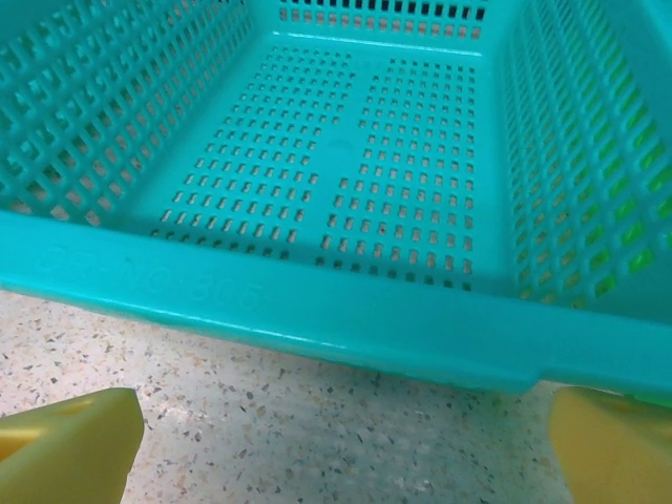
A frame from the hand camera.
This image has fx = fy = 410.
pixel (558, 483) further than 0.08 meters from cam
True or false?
True
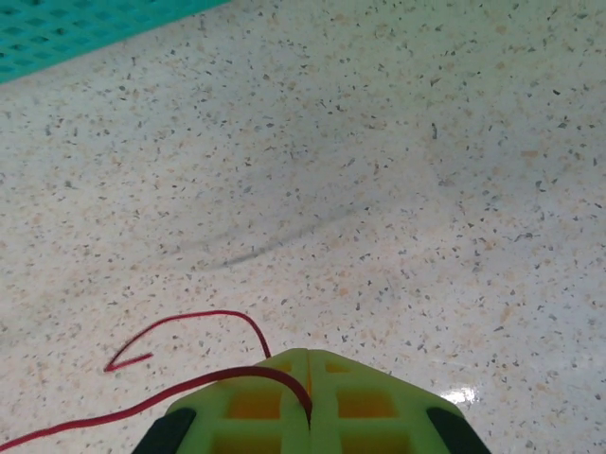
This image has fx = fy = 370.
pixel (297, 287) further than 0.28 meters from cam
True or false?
False
